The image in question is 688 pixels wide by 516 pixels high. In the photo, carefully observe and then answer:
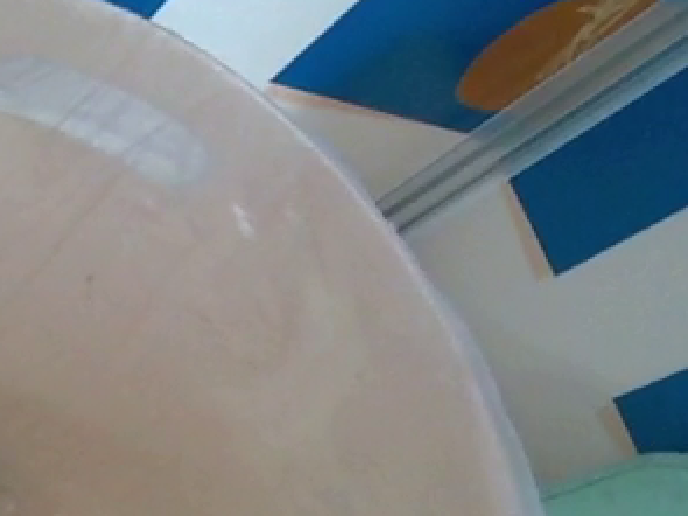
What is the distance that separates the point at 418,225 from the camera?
90.7cm

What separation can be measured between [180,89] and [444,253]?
0.618m

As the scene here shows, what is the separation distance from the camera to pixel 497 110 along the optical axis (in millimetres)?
819

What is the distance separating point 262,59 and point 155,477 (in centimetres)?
33.2

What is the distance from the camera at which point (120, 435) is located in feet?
1.236

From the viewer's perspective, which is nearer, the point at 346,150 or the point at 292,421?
the point at 292,421

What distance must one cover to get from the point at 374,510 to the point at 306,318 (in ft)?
0.228

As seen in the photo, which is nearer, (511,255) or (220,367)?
(220,367)

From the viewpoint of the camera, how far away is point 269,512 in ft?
1.131

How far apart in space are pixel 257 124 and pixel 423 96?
1.512 feet

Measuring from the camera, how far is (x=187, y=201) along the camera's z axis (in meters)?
0.325

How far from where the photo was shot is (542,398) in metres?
0.823

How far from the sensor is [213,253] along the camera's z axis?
336mm

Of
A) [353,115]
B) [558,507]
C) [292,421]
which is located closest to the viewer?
[292,421]

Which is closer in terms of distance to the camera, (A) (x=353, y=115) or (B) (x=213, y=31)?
(B) (x=213, y=31)

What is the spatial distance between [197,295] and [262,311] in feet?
0.088

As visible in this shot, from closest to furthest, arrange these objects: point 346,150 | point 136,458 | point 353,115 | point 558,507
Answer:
point 136,458
point 558,507
point 353,115
point 346,150

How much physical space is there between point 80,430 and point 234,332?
9.4cm

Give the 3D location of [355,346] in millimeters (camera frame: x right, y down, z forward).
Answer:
(3, 31, 323)

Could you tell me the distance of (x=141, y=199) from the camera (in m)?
0.325

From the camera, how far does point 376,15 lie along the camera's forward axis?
61.8 cm

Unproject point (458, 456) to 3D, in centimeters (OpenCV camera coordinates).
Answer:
(3.5, 6.3, 30.1)

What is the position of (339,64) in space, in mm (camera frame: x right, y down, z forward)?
(-5, -137, 659)
